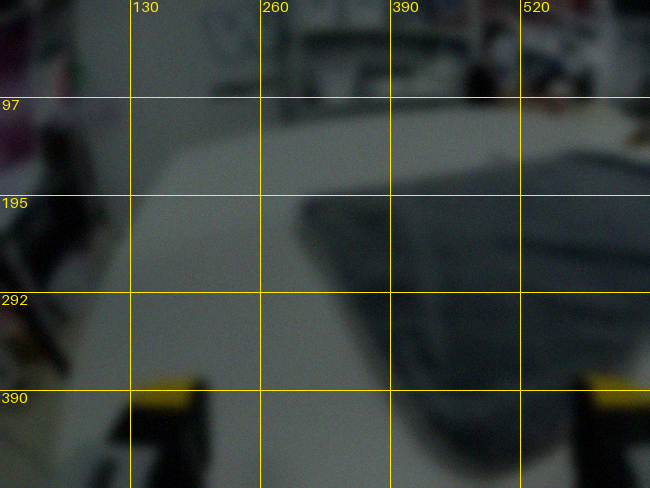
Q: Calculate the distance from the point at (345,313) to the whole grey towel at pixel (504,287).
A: Around 114 mm.
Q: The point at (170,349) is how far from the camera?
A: Approximately 207 mm.
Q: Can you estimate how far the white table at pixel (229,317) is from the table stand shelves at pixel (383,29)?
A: I'd say 2308 mm.
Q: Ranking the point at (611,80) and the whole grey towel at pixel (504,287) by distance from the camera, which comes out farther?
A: Farther: the point at (611,80)
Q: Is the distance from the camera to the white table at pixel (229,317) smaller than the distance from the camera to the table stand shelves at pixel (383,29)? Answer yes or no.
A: Yes
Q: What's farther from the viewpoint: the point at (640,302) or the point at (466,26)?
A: The point at (466,26) is further.
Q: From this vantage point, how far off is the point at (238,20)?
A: Looks like 2100 mm.
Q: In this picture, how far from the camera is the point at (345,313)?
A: About 218 mm.
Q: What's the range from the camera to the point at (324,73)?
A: It's 2103 mm away.
